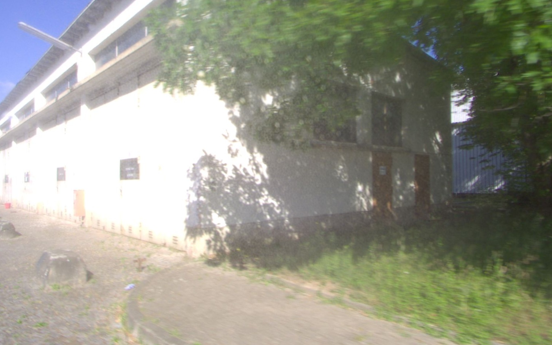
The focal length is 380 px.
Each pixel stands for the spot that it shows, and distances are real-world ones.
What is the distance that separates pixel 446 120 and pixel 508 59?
11.0 meters

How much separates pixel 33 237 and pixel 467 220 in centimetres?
1158

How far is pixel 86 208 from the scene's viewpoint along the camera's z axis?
10.6m

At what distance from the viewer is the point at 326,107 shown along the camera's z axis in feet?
13.3

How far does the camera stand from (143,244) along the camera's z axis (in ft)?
26.1

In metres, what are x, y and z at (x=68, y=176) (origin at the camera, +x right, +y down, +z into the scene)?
(-7.05, 0.15, 12.52)

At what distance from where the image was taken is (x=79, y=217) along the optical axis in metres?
11.4

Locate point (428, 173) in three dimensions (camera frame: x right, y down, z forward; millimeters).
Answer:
(4518, 36, 11861)

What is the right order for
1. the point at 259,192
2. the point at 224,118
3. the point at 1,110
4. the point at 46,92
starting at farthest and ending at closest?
the point at 1,110 → the point at 46,92 → the point at 259,192 → the point at 224,118

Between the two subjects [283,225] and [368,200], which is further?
[368,200]

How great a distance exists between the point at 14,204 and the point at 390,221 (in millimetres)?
19017

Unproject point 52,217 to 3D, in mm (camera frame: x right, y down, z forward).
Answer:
(-8358, 1615, 13702)

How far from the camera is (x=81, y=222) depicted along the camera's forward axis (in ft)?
37.6

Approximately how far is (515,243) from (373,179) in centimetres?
378

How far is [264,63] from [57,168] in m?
13.4

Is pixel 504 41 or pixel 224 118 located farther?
pixel 224 118

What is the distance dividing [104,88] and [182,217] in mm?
5076

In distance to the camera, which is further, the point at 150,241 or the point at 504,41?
the point at 150,241

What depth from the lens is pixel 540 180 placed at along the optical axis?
34.1 ft

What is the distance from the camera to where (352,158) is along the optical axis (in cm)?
920

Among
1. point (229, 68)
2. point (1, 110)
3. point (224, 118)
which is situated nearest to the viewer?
point (229, 68)

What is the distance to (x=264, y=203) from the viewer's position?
7243mm

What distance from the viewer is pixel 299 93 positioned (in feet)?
13.4
